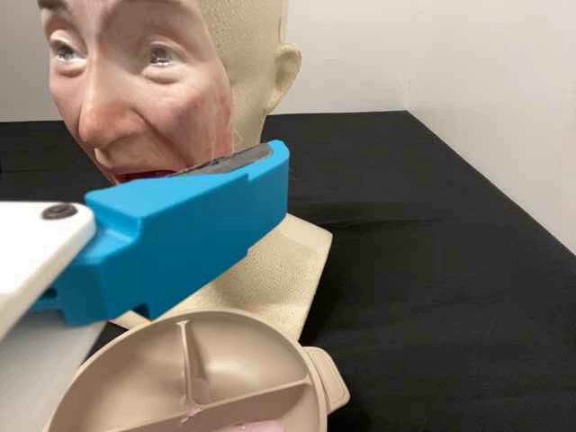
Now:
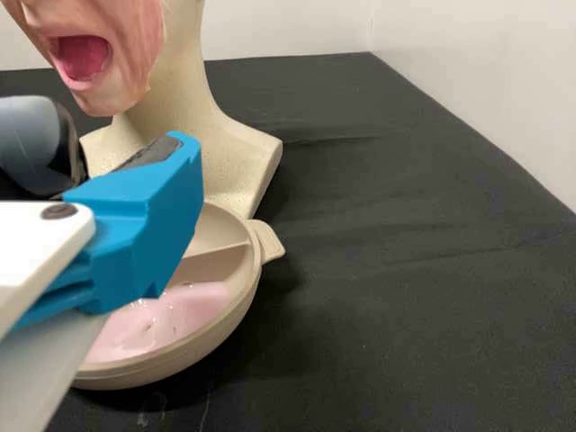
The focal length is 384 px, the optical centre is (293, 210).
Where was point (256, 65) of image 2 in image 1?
[293, 124]
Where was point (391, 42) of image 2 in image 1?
[433, 106]
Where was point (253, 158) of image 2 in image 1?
[306, 263]
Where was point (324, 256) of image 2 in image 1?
[386, 383]
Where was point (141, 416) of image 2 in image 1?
out of view
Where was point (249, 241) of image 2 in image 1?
[310, 380]
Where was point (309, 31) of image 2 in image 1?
[346, 91]
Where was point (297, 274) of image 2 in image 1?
[358, 408]
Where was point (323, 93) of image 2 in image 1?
[364, 160]
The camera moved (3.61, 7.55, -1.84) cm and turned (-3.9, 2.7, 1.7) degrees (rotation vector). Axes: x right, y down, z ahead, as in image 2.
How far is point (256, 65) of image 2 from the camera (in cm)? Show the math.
Same point in image 1: (293, 124)
Lens distortion: small
Corrected for the turn = (293, 124) rotated by (3.9, -2.7, -1.7) degrees = (272, 96)
Shift in y = 96 - 65 = 31 px
Pixels from centre = 96 - 210 = -114 px
Depth = (focal length · move down - pixels from centre · move ahead) / shift = (384 · 7.55 - (-114) · (-1.84)) / 31 = (2899.2 - 209.76) / 31 = 2689.44 / 31 = 86.8 cm
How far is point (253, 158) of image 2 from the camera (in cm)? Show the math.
Same point in image 1: (306, 263)
Lens distortion: small
Corrected for the turn = (306, 263) rotated by (3.9, -2.7, -1.7) degrees = (289, 236)
Shift in y = 236 - 158 = 78 px
Pixels from centre = 236 - 210 = 26 px
Depth = (focal length · move down - pixels from centre · move ahead) / shift = (384 · 7.55 - 26 · (-1.84)) / 78 = (2899.2 - (-47.84)) / 78 = 2947.04 / 78 = 37.8 cm
